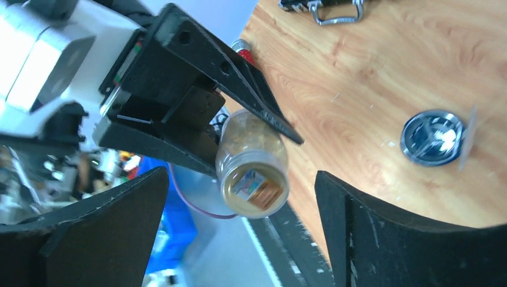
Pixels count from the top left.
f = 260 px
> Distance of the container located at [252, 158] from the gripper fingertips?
Something like 0.012 meters.
